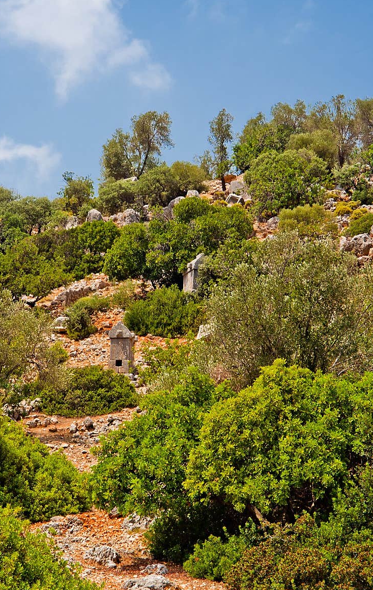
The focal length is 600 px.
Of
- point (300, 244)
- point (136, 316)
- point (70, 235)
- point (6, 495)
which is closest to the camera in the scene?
point (6, 495)

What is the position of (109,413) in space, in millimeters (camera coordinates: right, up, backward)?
(-2774, -4260, -21290)

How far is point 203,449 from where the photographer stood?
408 inches

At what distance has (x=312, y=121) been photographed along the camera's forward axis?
69.7 m

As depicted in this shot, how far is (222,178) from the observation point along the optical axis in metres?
60.5

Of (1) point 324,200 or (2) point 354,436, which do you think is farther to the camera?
(1) point 324,200

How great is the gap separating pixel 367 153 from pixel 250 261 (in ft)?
85.7

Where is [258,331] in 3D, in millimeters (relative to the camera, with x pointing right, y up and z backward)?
(1759, -888, -14578)

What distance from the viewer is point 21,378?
74.4 ft

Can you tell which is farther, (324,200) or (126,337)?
(324,200)

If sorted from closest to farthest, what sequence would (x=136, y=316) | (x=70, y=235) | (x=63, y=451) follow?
(x=63, y=451), (x=136, y=316), (x=70, y=235)

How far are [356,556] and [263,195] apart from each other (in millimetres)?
40388

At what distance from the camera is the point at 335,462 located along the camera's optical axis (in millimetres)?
9587

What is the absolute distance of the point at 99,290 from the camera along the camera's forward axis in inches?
1501

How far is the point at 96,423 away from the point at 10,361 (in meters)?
3.52

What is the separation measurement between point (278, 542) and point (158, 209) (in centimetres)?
3511

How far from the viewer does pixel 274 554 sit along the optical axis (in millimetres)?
8990

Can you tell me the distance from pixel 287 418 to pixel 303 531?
194 centimetres

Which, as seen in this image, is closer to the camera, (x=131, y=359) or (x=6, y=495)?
(x=6, y=495)

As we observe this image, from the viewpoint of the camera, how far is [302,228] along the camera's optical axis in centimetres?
3637

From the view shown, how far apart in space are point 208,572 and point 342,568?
2.20m

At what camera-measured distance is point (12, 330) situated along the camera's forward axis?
20.5 m

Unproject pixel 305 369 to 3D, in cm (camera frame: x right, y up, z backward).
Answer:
(221, -139, -1116)
